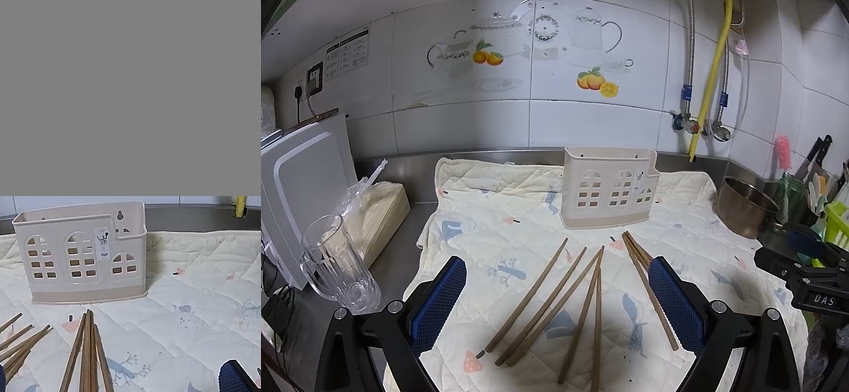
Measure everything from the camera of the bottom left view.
The scene depth at the beige plastic utensil holder @ <83, 253> is 379mm.
From the image, the width of the beige plastic utensil holder @ <83, 253> is estimated at 188mm.
